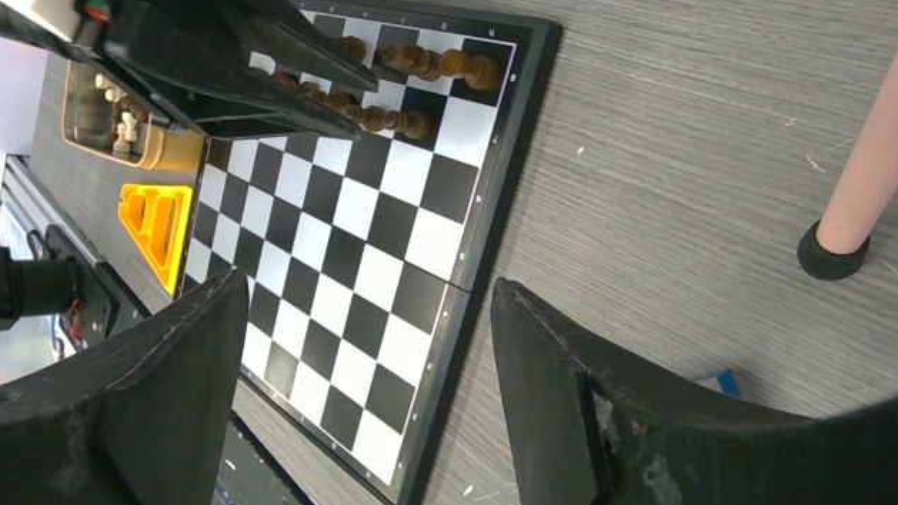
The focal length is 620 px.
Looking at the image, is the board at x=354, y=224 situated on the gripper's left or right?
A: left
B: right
A: left
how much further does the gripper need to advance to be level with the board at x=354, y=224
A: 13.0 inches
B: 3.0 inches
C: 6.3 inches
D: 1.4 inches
C: 6.3 inches
